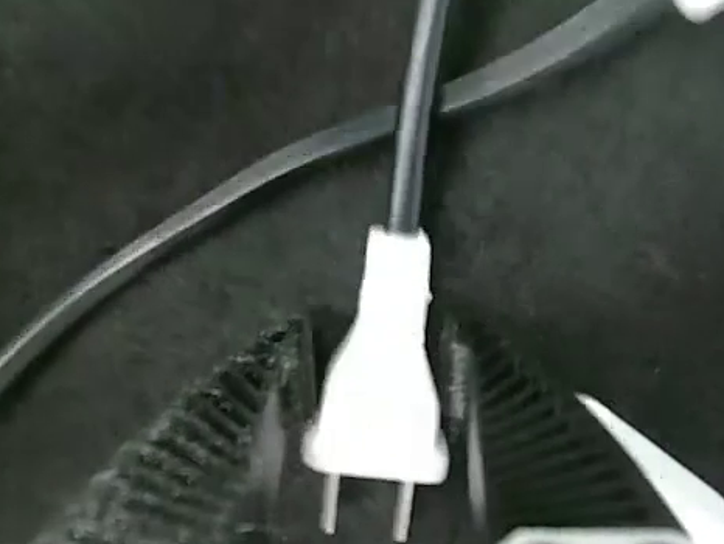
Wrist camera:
<question>distance from camera to the black cloth at (x=78, y=69)?</question>
<answer>11.7 centimetres.</answer>
<question>Need the farther of the point at (x=543, y=448) and the point at (x=323, y=499) from the camera.</question>
<answer>The point at (x=323, y=499).</answer>
<question>distance from camera to the point at (x=656, y=362)?</question>
<answer>11.9 centimetres.</answer>
<question>Is the white two-prong plug at (x=382, y=418) in excess of 6 centimetres from the lens?</question>
<answer>Yes.</answer>
<question>Could you estimate how far the point at (x=657, y=94) is from the camera?</question>
<answer>10.7 centimetres.</answer>
<question>How far does the camera sit from the point at (x=213, y=171)?</question>
<answer>11.8 centimetres.</answer>
<question>How distant is the white two-prong plug at (x=382, y=418) from the black cloth at (x=78, y=69)?</question>
<answer>7.6 centimetres.</answer>
<question>Give me the depth of the point at (x=497, y=296).</question>
<answer>11.9 centimetres.</answer>
